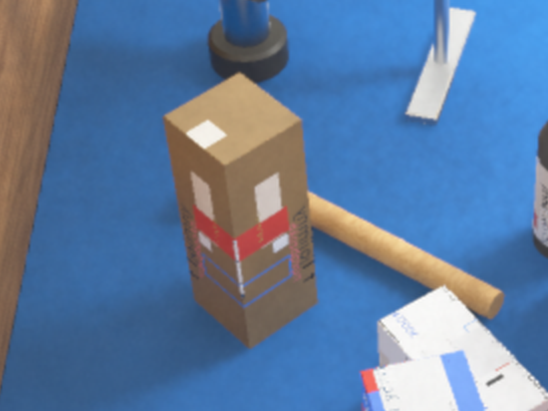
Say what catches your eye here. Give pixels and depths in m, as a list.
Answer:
- box [243, 207]: 1.186 m

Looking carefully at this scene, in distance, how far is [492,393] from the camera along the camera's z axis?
1141 millimetres

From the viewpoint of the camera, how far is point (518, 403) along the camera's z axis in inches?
44.60

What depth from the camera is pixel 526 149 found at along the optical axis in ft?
4.690

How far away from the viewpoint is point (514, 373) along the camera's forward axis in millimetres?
1152

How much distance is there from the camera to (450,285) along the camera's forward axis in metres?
1.294

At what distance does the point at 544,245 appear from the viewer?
1327 millimetres
